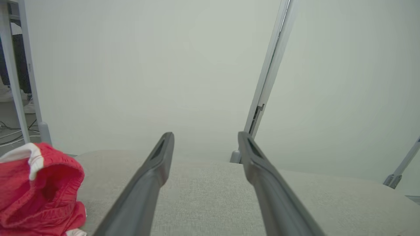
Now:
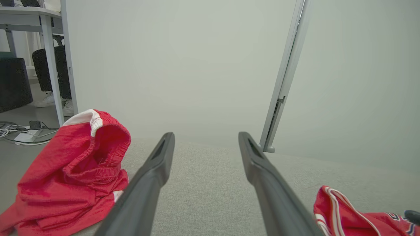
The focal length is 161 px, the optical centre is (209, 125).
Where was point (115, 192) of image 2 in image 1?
[68, 232]
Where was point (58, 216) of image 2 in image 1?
out of view
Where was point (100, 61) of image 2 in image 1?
[64, 57]
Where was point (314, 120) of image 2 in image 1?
[292, 127]
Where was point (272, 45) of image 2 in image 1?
[253, 51]
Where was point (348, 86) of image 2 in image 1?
[325, 95]
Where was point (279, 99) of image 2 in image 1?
[258, 106]
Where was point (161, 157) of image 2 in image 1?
on the gripper
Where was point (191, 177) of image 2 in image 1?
[160, 204]
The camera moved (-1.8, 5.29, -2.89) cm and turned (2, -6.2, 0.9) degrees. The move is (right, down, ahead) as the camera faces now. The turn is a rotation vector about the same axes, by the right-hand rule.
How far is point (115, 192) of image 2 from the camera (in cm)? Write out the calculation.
Same point in image 1: (68, 232)
Lens distortion: too large to triangulate
Depth by eye ~ 25.8 cm
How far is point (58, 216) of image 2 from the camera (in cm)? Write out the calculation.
Same point in image 1: out of view, so can't triangulate
Depth by eye ~ 20.2 cm
